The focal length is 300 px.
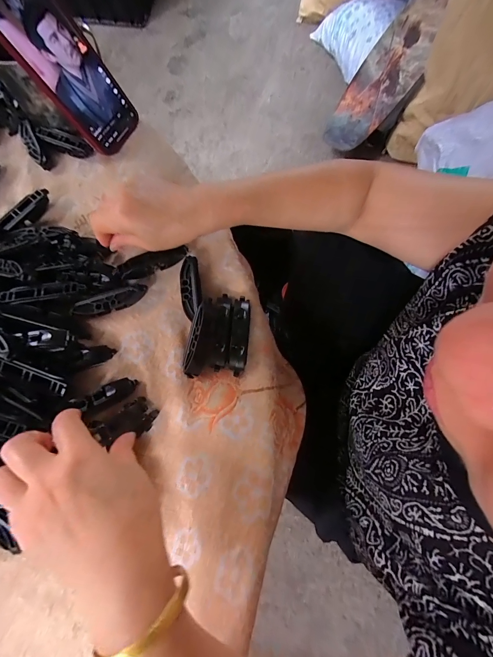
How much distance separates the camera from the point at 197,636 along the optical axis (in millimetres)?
200

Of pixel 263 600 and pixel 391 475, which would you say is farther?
pixel 263 600

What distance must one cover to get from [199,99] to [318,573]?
1.75 metres

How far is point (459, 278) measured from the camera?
0.26 meters

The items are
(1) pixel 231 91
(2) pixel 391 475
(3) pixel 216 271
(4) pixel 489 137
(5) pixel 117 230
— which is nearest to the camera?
(2) pixel 391 475

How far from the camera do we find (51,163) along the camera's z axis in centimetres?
37.0

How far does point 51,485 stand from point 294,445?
8.95 inches

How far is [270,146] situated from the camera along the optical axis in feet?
4.01

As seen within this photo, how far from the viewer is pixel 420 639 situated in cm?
18.1

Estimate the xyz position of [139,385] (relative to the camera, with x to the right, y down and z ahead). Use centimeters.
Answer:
(-11.0, 5.9, 30.5)

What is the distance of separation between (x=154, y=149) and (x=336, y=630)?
125.8cm

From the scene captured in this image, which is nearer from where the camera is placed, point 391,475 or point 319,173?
point 391,475

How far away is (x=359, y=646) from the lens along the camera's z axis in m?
0.86

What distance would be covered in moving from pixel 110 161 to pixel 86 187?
4.7cm

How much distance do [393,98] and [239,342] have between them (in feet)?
4.82

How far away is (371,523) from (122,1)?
1.70 metres

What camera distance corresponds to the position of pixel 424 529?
0.20 m

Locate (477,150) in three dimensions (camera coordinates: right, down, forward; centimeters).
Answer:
(67.1, -51.8, 86.3)

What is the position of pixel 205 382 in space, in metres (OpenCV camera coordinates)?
(-0.042, 0.056, 0.307)

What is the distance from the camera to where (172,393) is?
0.989ft

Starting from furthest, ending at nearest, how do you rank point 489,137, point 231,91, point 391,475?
1. point 231,91
2. point 489,137
3. point 391,475

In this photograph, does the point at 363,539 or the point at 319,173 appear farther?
the point at 319,173

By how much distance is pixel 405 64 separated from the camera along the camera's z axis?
46.15 inches
